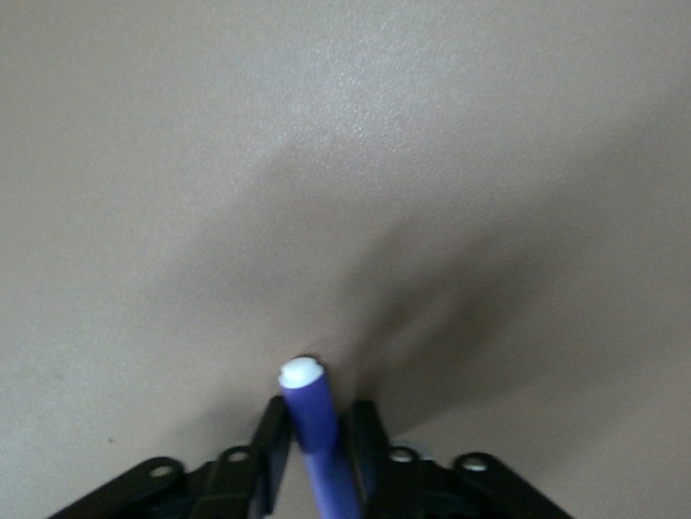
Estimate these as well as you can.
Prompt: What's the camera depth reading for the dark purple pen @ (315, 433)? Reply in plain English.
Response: From where the picture was taken, the dark purple pen @ (315, 433) is about 14.4 cm away.

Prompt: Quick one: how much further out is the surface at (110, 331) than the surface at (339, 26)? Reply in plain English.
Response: From the camera, the surface at (110, 331) is more distant than the surface at (339, 26) by 2.3 cm.

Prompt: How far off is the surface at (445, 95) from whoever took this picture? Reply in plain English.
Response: The range from the camera to the surface at (445, 95) is 13.1 cm.

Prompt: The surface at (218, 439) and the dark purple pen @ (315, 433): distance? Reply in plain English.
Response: The actual distance between the surface at (218, 439) and the dark purple pen @ (315, 433) is close to 4.1 cm.

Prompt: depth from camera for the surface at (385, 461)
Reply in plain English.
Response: The surface at (385, 461) lies at roughly 11.3 cm from the camera.

